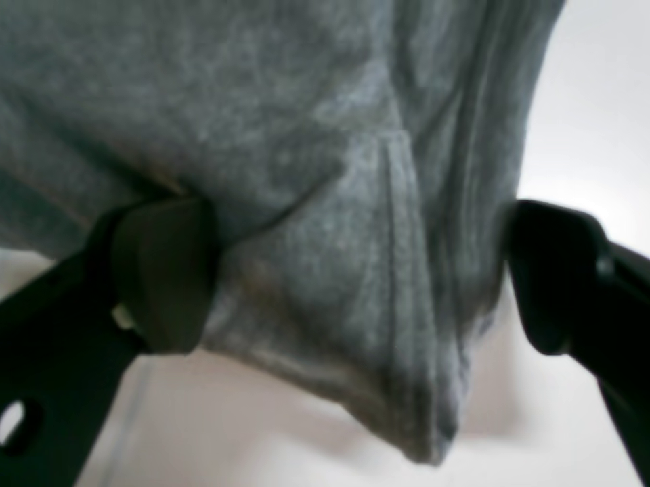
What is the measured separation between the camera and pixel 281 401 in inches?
5.58

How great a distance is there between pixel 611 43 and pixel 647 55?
0.012 metres

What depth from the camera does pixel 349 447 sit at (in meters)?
0.139

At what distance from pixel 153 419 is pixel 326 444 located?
0.228ft

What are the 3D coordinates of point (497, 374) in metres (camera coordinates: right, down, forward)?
(0.061, 0.046, 0.125)

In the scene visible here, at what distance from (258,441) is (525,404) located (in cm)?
9.9

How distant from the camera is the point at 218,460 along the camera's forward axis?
0.148m

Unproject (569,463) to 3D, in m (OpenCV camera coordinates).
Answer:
(0.087, 0.078, 0.123)

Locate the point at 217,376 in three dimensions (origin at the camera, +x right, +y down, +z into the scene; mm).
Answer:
(-40, 51, 145)

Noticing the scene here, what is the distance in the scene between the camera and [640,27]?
10.6 centimetres

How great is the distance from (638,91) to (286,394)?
0.521 ft

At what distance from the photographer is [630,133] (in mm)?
111

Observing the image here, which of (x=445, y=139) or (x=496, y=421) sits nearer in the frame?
(x=445, y=139)

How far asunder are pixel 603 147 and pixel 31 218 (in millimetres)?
177

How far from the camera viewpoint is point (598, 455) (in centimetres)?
12.1

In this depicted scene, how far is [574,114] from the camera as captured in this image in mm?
114

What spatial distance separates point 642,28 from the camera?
106mm

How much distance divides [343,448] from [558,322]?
103 millimetres

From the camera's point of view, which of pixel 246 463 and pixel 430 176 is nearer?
pixel 430 176

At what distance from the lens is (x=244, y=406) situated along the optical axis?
0.144 metres

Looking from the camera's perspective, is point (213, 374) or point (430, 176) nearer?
point (430, 176)
